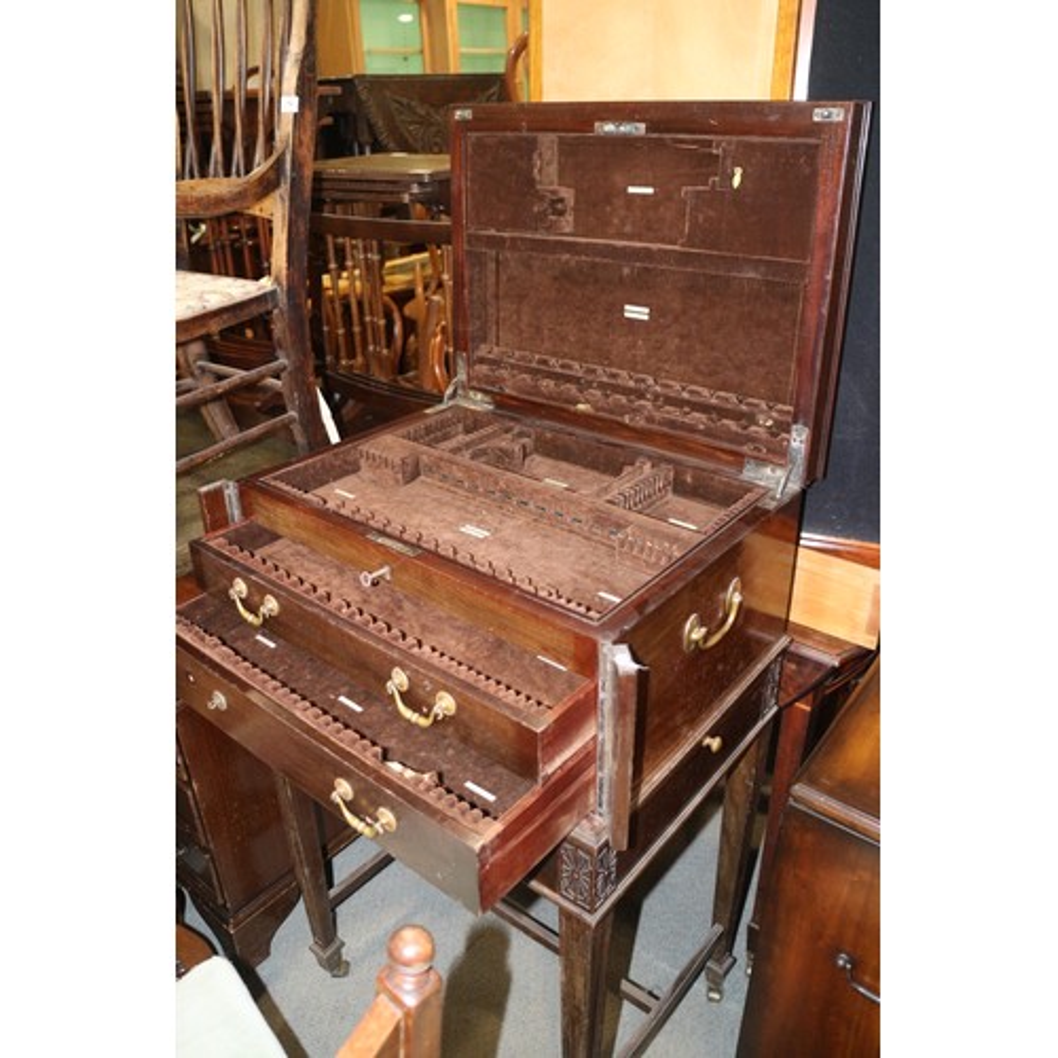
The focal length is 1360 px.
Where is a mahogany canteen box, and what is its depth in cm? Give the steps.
Position in the image: (553, 496)
Edge pixels: (362, 832), (781, 108)
Size in the image = √((781 - 362)² + (832 - 108)²) = 837 px
Real size ≈ 97.4 cm
Depth = focal length · real size / size in the image = 1360 · 97.4 / 837 = 158.3 cm
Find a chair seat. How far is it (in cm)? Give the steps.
Position in the image: (216, 301)
Edge pixels: (176, 309), (276, 290)
Size in the image = √((276 - 176)² + (309 - 290)²) = 102 px
Real size ≈ 15.1 cm
Depth = focal length · real size / size in the image = 1360 · 15.1 / 102 = 201.3 cm
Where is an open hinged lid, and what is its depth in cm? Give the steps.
Position in the image: (663, 271)
Edge pixels: (455, 208), (841, 322)
Size in the image = √((841 - 455)² + (322 - 208)²) = 402 px
Real size ≈ 49.3 cm
Depth = focal length · real size / size in the image = 1360 · 49.3 / 402 = 166.8 cm
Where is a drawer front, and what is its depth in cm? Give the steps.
Position in the image: (381, 783)
Edge pixels: (178, 678), (542, 855)
Size in the image = √((542 - 178)² + (855 - 678)²) = 405 px
Real size ≈ 41.4 cm
Depth = focal length · real size / size in the image = 1360 · 41.4 / 405 = 139.0 cm
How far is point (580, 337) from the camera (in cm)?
178.9
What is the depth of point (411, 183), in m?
2.28
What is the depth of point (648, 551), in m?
1.56
